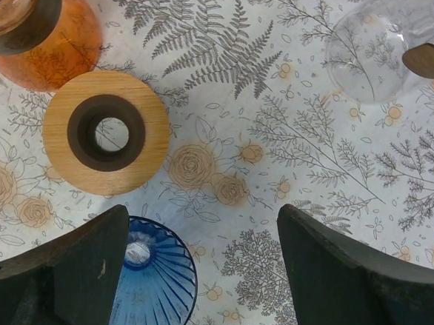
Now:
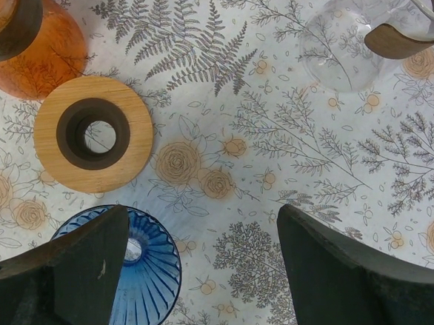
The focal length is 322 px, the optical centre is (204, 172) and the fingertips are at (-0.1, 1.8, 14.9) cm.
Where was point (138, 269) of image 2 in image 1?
[146, 272]
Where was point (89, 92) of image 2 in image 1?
[104, 88]
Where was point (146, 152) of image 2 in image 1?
[161, 155]
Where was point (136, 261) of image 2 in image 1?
[144, 265]
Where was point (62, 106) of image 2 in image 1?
[75, 101]
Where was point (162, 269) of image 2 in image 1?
[174, 273]
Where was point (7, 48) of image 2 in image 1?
[23, 41]
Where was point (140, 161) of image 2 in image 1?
[155, 164]
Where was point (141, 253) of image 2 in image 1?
[149, 256]
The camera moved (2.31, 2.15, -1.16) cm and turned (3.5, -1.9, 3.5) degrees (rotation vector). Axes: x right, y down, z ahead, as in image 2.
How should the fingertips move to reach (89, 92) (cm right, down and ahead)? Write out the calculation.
In image 1: (104, 88)
Lens distortion: small
Corrected for the turn = (104, 88) rotated by (-3.5, 1.9, -3.5) degrees = (113, 115)
Parallax in x = 113 - 89 = 24 px
Pixels from centre = 113 - 204 = -91 px
Depth = (focal length * move right - pixels from centre * move ahead) / parallax = (322 * 2.31 - (-91) * (-1.16)) / 24 = (743.82 - 105.56) / 24 = 638.26 / 24 = 26.6 cm
Right of the camera = (x - centre x) * depth / focal length = (89 - 204) * 26.6 / 322 = -9.5 cm
Down from the camera = (y - centre y) * depth / focal length = (92 - 172) * 26.6 / 322 = -6.6 cm
Offset = (right, down, depth) - fingertips = (-9.5, -6.6, 26.6) - (-0.1, 1.8, 14.9) = (-9.4, -8.4, 11.7) cm
Between the fingers? no
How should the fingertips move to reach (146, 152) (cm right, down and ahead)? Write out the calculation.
In image 1: (161, 155)
Lens distortion: small
Corrected for the turn = (161, 155) rotated by (-3.5, 1.9, -3.5) degrees = (172, 177)
Parallax in x = 172 - 146 = 26 px
Pixels from centre = 172 - 204 = -32 px
Depth = (focal length * move right - pixels from centre * move ahead) / parallax = (322 * 2.31 - (-32) * (-1.16)) / 26 = (743.82 - 37.12) / 26 = 706.7 / 26 = 27.2 cm
Right of the camera = (x - centre x) * depth / focal length = (146 - 204) * 27.2 / 322 = -4.9 cm
Down from the camera = (y - centre y) * depth / focal length = (152 - 172) * 27.2 / 322 = -1.7 cm
Offset = (right, down, depth) - fingertips = (-4.9, -1.7, 27.2) - (-0.1, 1.8, 14.9) = (-4.8, -3.5, 12.3) cm
Between the fingers? no
